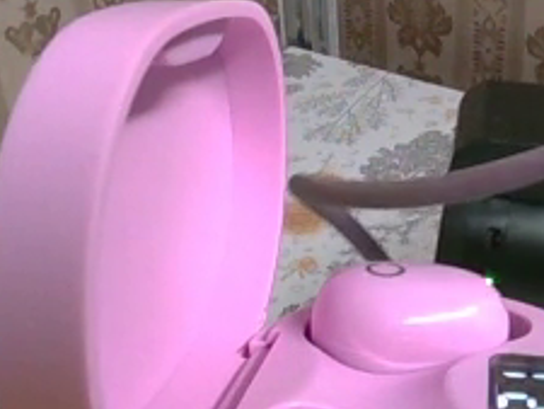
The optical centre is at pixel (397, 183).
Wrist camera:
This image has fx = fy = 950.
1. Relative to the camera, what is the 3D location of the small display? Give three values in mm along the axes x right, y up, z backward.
(12, -19, -88)
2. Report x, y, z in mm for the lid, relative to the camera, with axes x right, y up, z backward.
(-24, 0, -88)
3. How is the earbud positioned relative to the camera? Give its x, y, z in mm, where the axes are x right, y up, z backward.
(-1, -13, -94)
